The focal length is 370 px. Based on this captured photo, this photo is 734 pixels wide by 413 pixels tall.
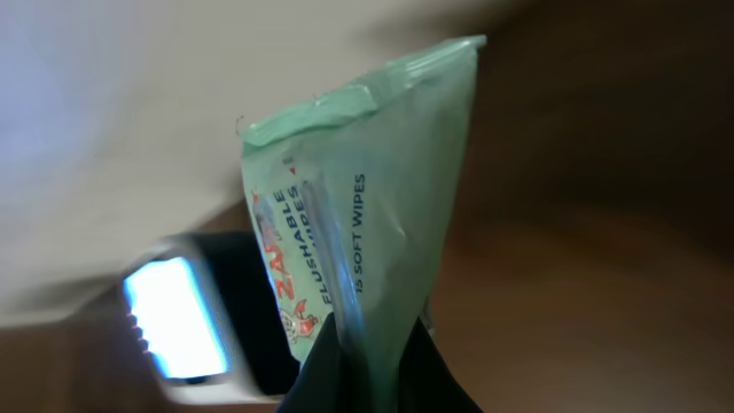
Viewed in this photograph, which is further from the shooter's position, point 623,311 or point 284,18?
point 284,18

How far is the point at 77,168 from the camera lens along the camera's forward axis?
25.6cm

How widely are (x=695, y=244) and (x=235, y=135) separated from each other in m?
0.249

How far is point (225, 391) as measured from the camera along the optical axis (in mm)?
213

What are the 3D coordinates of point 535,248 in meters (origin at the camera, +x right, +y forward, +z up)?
(0.075, 0.163, -0.019)

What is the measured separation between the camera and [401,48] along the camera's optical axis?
20.5 cm

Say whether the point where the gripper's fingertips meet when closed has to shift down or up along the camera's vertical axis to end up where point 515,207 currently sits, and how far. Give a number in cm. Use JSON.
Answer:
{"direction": "up", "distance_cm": 3.4}

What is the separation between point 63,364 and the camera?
76.0cm

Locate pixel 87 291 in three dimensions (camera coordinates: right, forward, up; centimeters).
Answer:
(-47.0, 62.8, -14.8)

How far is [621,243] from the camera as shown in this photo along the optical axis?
14.2 centimetres

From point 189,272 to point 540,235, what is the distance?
0.610 ft

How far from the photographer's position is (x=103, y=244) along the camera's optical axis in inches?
16.49

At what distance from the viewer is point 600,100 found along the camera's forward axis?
151mm

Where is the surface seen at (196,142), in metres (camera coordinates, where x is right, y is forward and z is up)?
(-0.115, 0.255, 0.043)

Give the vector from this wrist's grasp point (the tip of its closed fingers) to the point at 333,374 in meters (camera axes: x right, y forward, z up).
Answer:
(-0.005, -0.031, 0.006)

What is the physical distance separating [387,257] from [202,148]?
0.742 feet

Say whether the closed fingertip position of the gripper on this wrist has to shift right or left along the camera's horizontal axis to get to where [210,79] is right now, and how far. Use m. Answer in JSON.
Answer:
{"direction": "left", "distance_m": 0.082}

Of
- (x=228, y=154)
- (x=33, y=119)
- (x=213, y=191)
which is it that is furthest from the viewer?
(x=213, y=191)

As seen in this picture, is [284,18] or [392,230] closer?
[392,230]

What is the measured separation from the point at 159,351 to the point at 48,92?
0.162 m

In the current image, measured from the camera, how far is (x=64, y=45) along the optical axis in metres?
0.158

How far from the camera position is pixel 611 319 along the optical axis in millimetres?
141

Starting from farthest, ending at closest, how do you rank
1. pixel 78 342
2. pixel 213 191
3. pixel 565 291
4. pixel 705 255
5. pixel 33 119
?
pixel 78 342
pixel 213 191
pixel 33 119
pixel 565 291
pixel 705 255

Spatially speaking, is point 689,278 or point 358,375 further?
point 689,278

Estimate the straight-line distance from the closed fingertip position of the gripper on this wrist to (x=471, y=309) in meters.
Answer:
0.100

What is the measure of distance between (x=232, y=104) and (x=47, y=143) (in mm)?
114

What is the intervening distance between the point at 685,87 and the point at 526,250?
83mm
